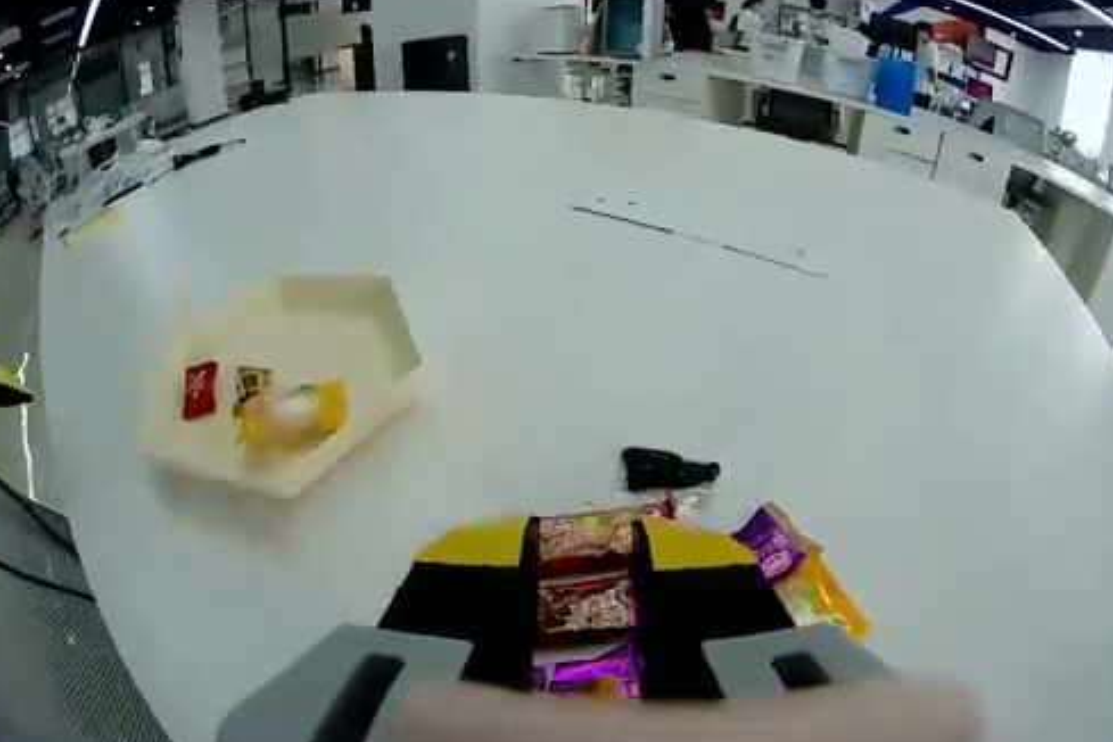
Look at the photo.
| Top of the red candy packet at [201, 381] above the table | 2.1 cm. |
